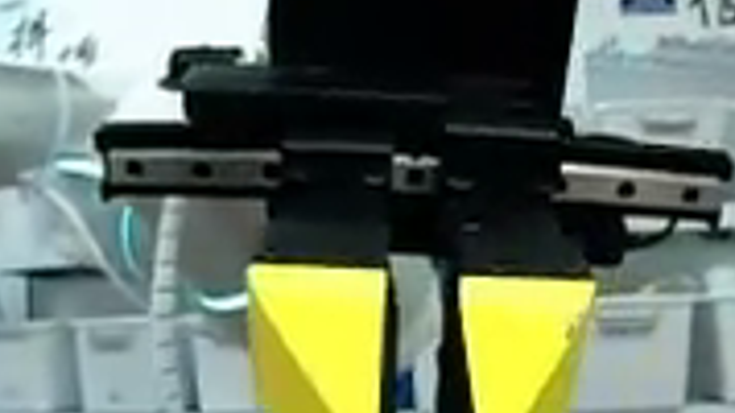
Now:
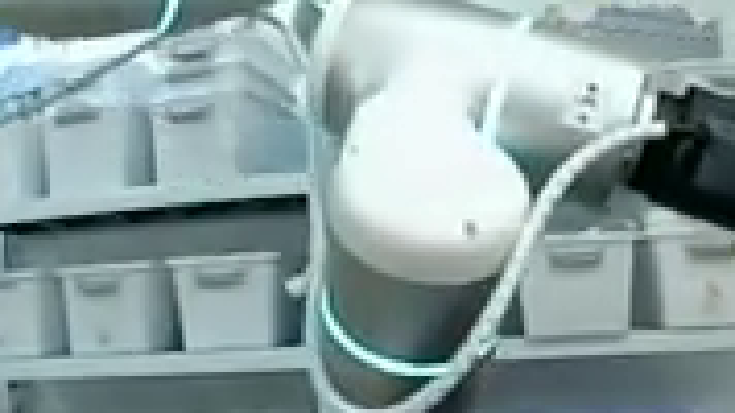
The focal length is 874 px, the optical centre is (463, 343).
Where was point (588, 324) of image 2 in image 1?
[642, 397]
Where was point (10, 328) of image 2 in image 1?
[21, 381]
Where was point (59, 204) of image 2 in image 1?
[70, 252]
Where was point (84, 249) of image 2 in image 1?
[106, 299]
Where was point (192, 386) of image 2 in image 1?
out of view
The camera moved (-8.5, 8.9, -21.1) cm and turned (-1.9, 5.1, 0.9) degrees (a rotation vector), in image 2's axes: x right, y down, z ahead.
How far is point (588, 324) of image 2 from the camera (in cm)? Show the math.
Same point in image 1: (642, 397)
Lens distortion: small
With the camera's turn undone = (642, 397) rotated by (1.9, -5.1, -0.9) degrees = (563, 365)
Parallax in y = 365 - 324 = 41 px
Pixels from centre = 365 - 343 = 22 px
Depth = (focal length · move down - pixels from centre · move ahead) / parallax = (874 · 8.9 - 22 · (-21.1)) / 41 = (7778.6 - (-464.2)) / 41 = 8242.8 / 41 = 201.0 cm
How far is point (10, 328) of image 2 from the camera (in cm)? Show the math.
Same point in image 1: (21, 381)
Lens distortion: too large to triangulate
Estimated depth ≈ 214.8 cm
